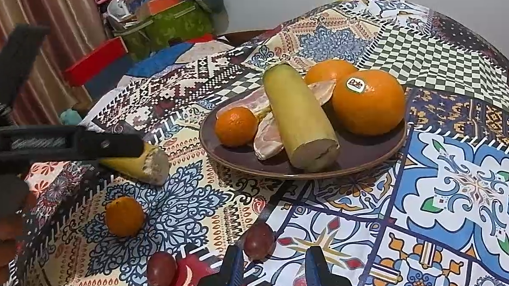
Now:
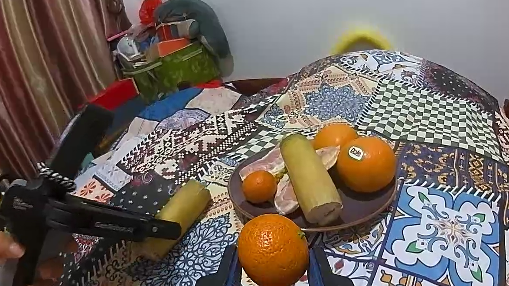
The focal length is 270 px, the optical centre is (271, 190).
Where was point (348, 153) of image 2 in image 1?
[347, 85]
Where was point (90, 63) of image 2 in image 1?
[80, 28]
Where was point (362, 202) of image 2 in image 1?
[364, 146]
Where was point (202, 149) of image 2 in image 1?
[179, 94]
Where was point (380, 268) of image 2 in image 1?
[388, 230]
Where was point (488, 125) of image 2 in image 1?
[503, 81]
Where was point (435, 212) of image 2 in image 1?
[454, 165]
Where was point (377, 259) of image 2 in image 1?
[384, 219]
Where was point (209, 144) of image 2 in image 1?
[187, 89]
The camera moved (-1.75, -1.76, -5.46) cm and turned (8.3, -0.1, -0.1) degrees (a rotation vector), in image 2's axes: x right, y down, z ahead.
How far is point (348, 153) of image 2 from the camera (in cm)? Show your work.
Match in image 1: (347, 85)
Lens distortion: too large to triangulate
Depth ≈ 26.7 cm
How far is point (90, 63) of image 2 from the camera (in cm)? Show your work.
Match in image 1: (80, 28)
Lens distortion: too large to triangulate
Depth ≈ 134.6 cm
